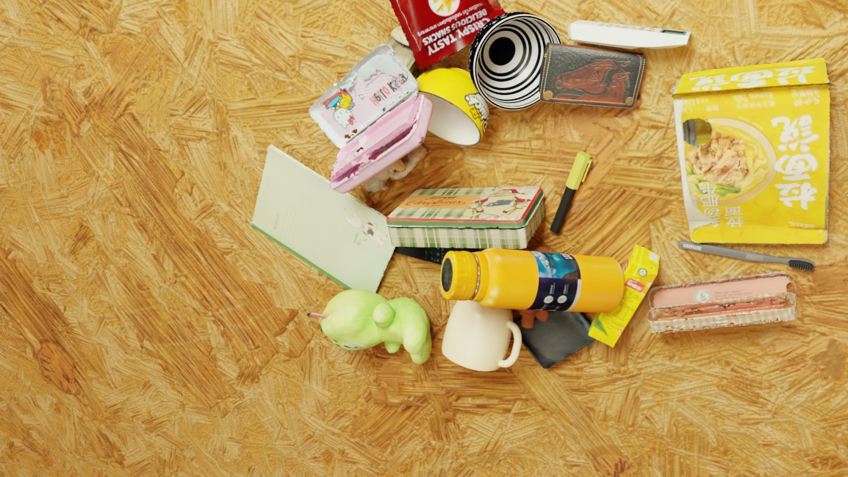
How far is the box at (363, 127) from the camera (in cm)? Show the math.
Endpoints: (329, 179), (432, 106)
Physical span ~ 16.7 cm
Span in pixels = sqrt((432 - 329)**2 + (179 - 106)**2) = 126 px
Focal length ~ 670 px
Depth = focal length * physical span / span in pixels = 670 * 16.7 / 126 = 88.8 cm
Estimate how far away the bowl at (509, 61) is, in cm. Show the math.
Endpoints: (515, 12), (515, 110)
Physical span ~ 12.5 cm
Span in pixels = 110 - 12 = 98 px
Depth = focal length * physical span / span in pixels = 670 * 12.5 / 98 = 85.5 cm
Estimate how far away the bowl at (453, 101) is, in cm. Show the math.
Endpoints: (454, 67), (454, 143)
Physical span ~ 10.2 cm
Span in pixels = 143 - 67 = 76 px
Depth = focal length * physical span / span in pixels = 670 * 10.2 / 76 = 89.9 cm
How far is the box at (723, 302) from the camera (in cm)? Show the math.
Endpoints: (648, 312), (795, 295)
Physical span ~ 19.4 cm
Span in pixels = sqrt((795 - 648)**2 + (312 - 295)**2) = 148 px
Depth = focal length * physical span / span in pixels = 670 * 19.4 / 148 = 87.8 cm
